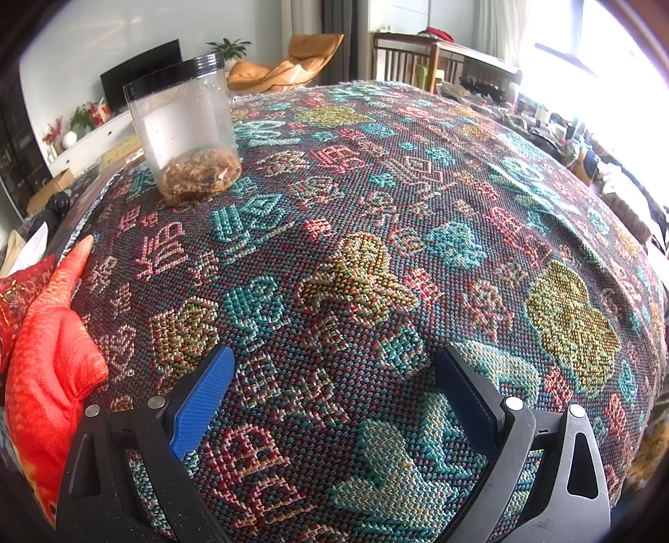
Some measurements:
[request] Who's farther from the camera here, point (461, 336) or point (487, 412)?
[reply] point (461, 336)
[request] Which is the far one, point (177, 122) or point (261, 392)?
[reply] point (177, 122)
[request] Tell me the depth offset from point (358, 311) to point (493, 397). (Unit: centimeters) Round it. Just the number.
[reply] -6
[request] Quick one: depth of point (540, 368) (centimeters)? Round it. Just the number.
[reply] 10
